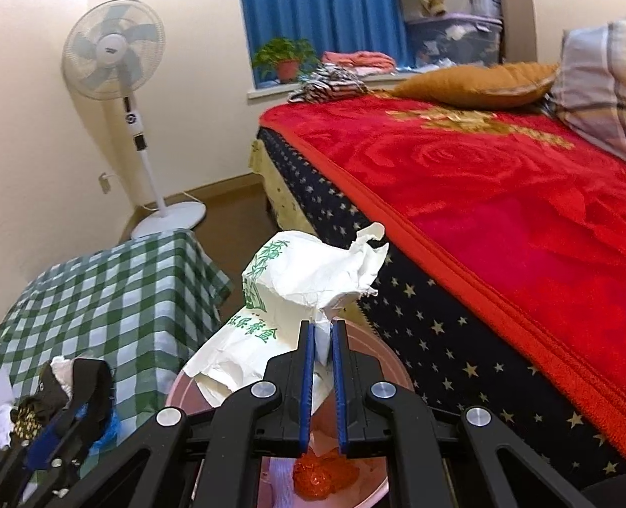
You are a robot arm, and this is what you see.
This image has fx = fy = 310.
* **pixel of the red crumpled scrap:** 322,473
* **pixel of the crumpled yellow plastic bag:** Can't see any crumpled yellow plastic bag
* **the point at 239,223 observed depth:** 1.30 metres
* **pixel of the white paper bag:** 293,289
